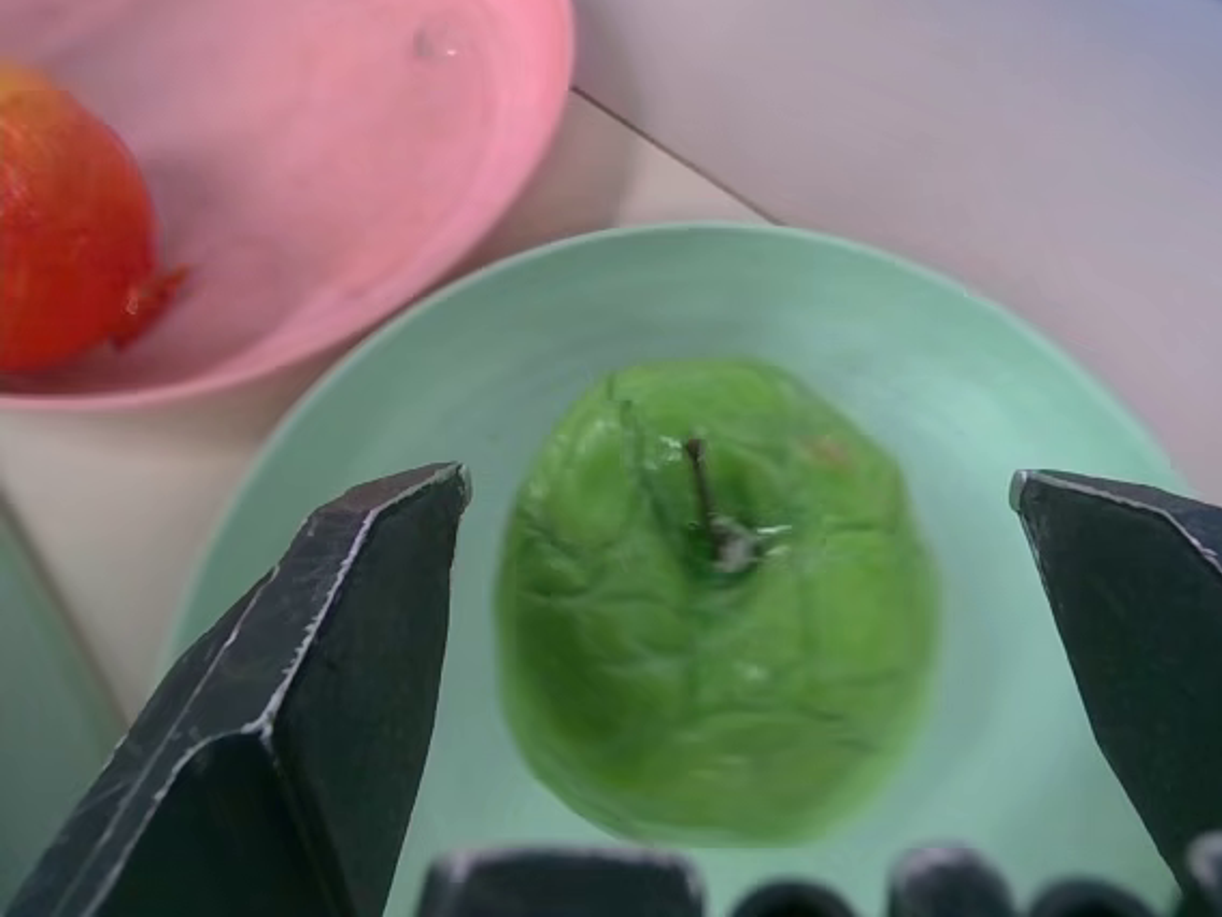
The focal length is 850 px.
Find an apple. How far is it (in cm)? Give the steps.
Location: (723, 593)
Edges: (495, 602), (936, 602)
Apparent size = 936 - 495 = 441 px
Actual size ~ 5.7 cm
Depth = focal length * actual size / apparent size = 850 * 5.7 / 441 = 11.0 cm
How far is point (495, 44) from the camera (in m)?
0.229
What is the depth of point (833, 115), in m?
0.241
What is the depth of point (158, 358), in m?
0.182
